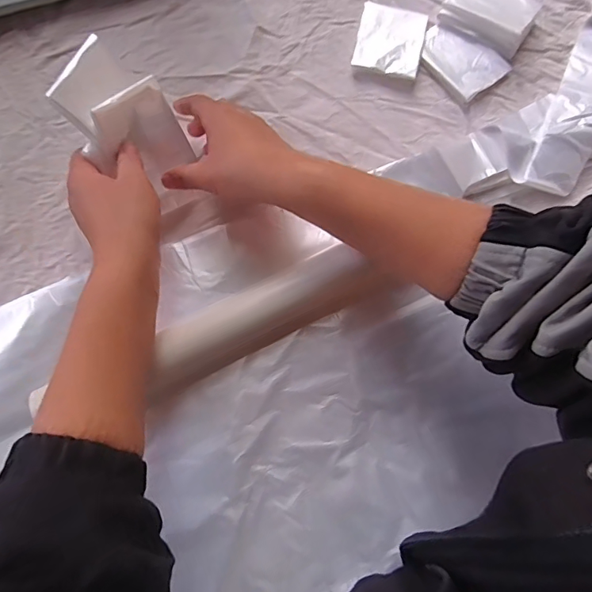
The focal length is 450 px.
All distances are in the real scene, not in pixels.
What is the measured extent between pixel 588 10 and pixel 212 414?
0.542 metres

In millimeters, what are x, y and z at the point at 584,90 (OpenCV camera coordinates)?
(275, -196, 437)

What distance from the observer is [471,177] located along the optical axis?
0.411 metres

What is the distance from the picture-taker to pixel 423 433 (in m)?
0.376

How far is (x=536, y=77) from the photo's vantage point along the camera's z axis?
452 mm

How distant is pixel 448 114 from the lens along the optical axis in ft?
1.441

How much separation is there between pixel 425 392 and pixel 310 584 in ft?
0.560

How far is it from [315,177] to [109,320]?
16.1cm

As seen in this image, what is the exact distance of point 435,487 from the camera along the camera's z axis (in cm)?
36.5

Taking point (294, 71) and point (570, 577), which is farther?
point (294, 71)

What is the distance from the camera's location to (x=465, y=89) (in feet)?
1.424

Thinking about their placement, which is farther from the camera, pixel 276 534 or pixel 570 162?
pixel 570 162

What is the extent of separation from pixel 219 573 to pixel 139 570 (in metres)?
0.140

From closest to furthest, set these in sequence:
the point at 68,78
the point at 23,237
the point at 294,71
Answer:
1. the point at 68,78
2. the point at 23,237
3. the point at 294,71

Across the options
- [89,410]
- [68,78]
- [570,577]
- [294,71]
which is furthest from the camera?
[294,71]

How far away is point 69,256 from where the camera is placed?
389 mm

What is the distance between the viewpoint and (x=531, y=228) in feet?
0.870

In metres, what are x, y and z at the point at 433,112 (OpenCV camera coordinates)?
(0.133, -0.177, 0.439)

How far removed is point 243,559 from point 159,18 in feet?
1.604

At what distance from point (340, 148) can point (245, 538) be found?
34.1 centimetres

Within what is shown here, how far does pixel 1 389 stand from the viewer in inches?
13.67

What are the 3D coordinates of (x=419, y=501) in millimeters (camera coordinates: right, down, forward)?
(97, 162, 363)

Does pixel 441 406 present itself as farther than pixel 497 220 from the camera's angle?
Yes
